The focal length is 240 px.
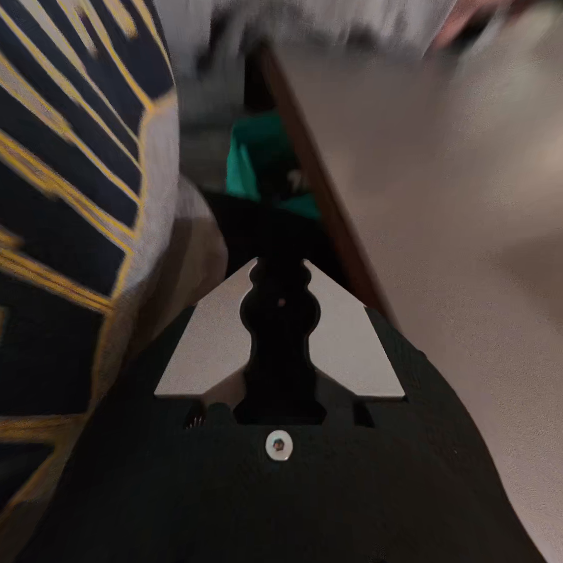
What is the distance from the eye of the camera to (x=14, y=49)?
60 mm

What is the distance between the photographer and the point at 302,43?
0.21 metres

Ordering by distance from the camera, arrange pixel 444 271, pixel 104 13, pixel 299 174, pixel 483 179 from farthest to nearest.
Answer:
pixel 299 174 → pixel 483 179 → pixel 444 271 → pixel 104 13

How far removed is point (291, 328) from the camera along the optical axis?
0.445ft

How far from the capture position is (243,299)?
99 millimetres

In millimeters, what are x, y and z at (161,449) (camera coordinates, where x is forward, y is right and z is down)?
(50, -25, 35)

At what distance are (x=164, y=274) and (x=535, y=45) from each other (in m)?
0.45

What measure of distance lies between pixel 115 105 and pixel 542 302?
24.6 cm

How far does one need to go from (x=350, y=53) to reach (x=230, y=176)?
0.54 metres

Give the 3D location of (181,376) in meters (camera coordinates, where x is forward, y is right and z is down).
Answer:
(0.069, -0.029, 0.028)

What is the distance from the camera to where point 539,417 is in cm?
12.3

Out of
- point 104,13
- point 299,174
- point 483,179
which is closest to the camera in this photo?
point 104,13

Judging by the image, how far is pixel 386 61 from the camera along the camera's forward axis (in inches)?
8.46

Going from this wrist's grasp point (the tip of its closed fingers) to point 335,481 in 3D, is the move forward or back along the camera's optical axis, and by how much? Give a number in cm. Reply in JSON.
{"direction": "back", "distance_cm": 10.8}

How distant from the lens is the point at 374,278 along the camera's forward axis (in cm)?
13.9

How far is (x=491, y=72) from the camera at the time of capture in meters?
0.23

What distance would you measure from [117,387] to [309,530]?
0.06 metres

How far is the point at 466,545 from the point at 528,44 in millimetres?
442

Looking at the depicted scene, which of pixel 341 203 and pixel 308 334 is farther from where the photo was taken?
pixel 341 203

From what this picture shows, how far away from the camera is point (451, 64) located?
0.742 ft

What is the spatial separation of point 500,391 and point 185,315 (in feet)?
0.54

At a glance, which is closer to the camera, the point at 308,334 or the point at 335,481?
the point at 335,481

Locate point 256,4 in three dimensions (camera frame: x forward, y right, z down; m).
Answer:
(0.188, -0.020, -0.220)

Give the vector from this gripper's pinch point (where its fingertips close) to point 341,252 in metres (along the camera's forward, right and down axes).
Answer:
(0.006, 0.041, -0.006)

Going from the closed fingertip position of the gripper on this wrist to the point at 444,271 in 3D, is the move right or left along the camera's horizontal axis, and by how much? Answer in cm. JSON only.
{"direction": "right", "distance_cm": 10.1}

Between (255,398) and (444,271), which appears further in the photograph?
(444,271)

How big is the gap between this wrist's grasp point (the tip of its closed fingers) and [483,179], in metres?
0.17
